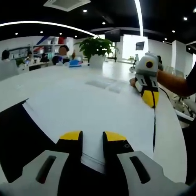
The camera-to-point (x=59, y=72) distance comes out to 566 millimeters.
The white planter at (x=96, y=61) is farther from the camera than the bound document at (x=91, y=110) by 575 millimeters.
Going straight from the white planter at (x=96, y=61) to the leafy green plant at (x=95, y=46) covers 147 millimeters.
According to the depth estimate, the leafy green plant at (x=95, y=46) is 650 millimeters from the camera.
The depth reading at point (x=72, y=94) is 236 millimeters.
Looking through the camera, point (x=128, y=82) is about 368 millimeters away.
